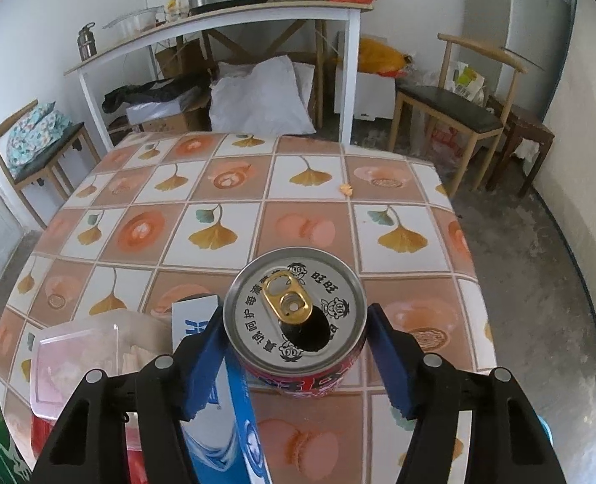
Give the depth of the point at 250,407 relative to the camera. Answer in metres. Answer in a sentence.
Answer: In camera coordinates, the point at 250,407 has a depth of 0.116 m.
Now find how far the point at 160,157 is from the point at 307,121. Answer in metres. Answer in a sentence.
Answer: Going straight from the point at 307,121 to the point at 160,157 covers 1.090 m.
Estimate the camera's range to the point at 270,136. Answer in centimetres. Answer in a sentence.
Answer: The point at 270,136 is at a depth of 39.9 cm.
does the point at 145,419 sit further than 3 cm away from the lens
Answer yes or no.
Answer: yes
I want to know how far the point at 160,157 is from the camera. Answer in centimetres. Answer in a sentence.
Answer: The camera is separated from the point at 160,157 by 38.5 cm.
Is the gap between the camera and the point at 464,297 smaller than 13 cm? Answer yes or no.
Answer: no
